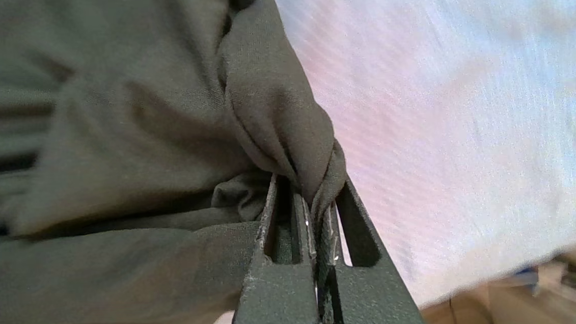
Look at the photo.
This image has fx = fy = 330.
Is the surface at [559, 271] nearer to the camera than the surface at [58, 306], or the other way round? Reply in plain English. The nearer to the camera, of the surface at [58, 306] and the surface at [559, 271], is the surface at [58, 306].
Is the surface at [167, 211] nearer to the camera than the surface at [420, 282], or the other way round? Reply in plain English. The nearer to the camera, of the surface at [420, 282] and the surface at [167, 211], is the surface at [167, 211].
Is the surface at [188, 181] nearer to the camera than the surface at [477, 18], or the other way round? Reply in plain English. The nearer to the camera, of the surface at [477, 18] and the surface at [188, 181], is the surface at [188, 181].
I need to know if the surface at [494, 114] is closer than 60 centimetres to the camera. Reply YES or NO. YES
